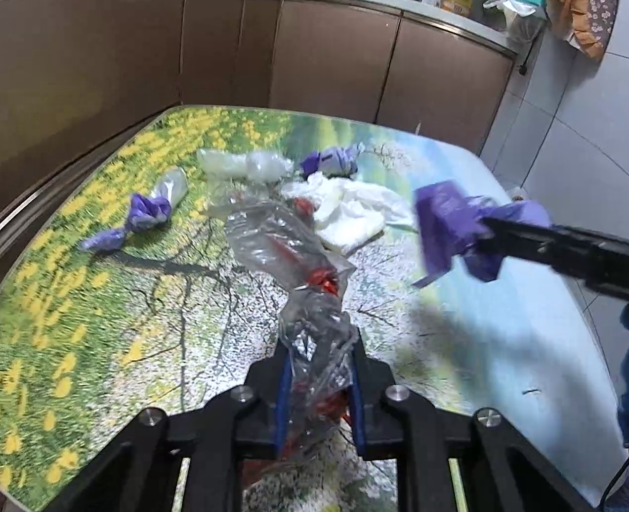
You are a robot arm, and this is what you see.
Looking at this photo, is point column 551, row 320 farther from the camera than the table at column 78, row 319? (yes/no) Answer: Yes
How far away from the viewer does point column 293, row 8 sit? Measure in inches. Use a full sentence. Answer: Point column 293, row 8 lies at roughly 33.9 inches from the camera.
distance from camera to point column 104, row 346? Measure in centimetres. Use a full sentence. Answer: The camera sees point column 104, row 346 at a depth of 15.7 centimetres.
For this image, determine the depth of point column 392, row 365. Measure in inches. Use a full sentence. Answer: Along the camera's viewing axis, point column 392, row 365 is 7.2 inches out.
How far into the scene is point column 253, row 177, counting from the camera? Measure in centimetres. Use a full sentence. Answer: From the viewpoint of this photo, point column 253, row 177 is 29.4 centimetres away.
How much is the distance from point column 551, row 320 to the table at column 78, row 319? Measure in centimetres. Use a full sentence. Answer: The estimated distance from the table at column 78, row 319 to point column 551, row 320 is 40.8 centimetres.
